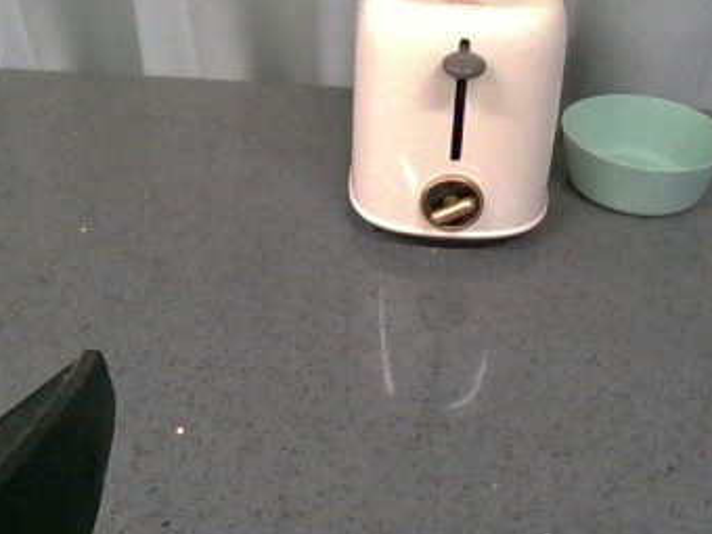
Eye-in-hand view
[request] how much to nudge the hand left or right for the toaster
(in metres) Roughly is fine.
[reply] 0.04 right
[request] How far must the jaws travel forward to reach the level of the toaster? (in metres) Roughly is fine. Leave out the unit.
[reply] 0.36
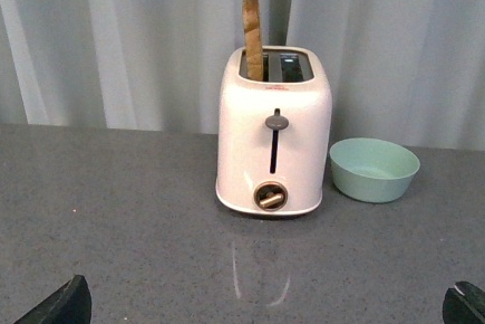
[request] how much to nudge the hand left or right for the toaster
(in metres) Roughly is fine.
[reply] 0.04 right
[request] How far must the jaws travel forward to reach the level of the toaster? (in metres) Roughly is fine. Leave out the unit.
[reply] 0.36
